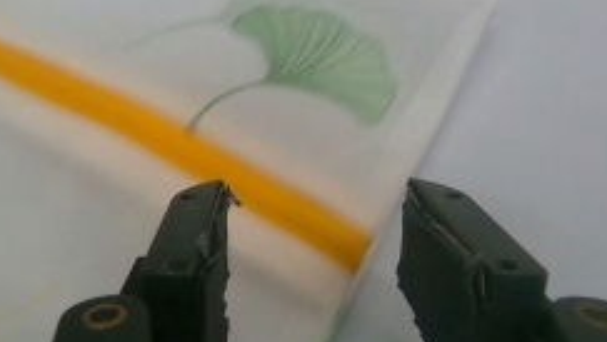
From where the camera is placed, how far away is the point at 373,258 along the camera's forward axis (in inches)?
5.81

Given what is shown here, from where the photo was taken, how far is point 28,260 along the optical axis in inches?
6.10

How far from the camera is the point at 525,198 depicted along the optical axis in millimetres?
167

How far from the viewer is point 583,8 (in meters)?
0.203

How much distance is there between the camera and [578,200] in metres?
0.167

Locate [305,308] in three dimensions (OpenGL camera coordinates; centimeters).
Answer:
(0.0, -3.6, -14.0)

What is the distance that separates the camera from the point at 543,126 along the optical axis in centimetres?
17.9

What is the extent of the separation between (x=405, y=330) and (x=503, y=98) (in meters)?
0.090

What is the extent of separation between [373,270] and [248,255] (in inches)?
1.36

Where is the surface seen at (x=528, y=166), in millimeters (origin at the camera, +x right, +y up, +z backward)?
(69, 1, -172)

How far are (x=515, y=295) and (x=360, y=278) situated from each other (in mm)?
74

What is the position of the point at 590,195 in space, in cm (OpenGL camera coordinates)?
(8.6, -0.8, -16.8)

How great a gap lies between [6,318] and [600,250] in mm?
169

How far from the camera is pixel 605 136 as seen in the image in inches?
6.99

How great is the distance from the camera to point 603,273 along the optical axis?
0.511 feet

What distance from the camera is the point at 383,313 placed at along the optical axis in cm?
13.8
